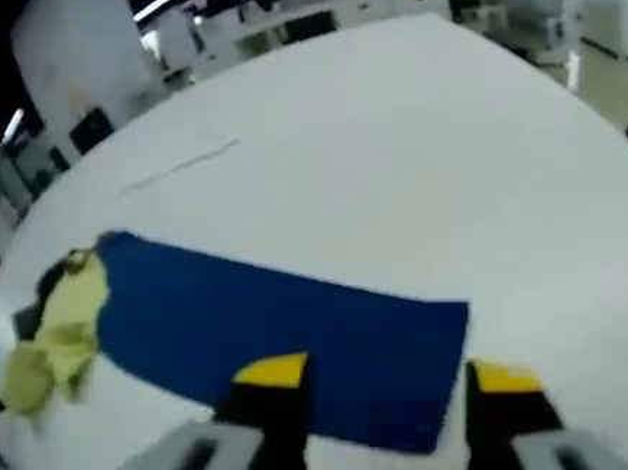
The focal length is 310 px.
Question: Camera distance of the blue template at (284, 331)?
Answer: 7.3 in

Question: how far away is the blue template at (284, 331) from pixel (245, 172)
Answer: 8.4 in

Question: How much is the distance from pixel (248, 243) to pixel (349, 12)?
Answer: 85.3 in

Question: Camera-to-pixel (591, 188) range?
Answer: 6.3 in

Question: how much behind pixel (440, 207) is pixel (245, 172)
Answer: 5.3 in

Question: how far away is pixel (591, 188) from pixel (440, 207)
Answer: 5.1 in

